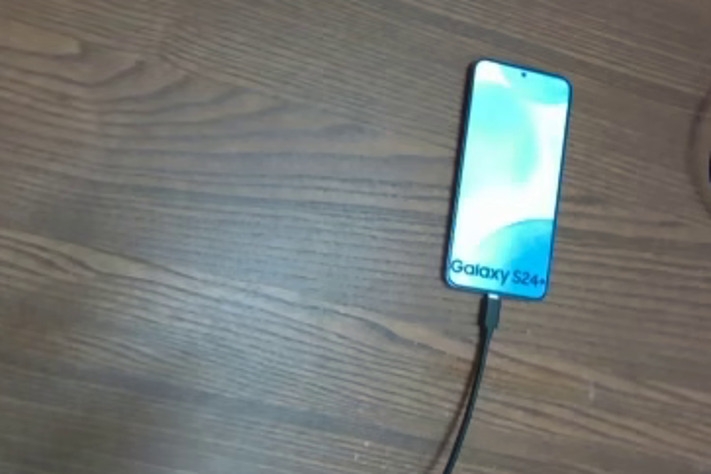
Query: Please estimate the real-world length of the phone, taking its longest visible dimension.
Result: 15.6 cm
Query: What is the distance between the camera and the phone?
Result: 42.8 cm
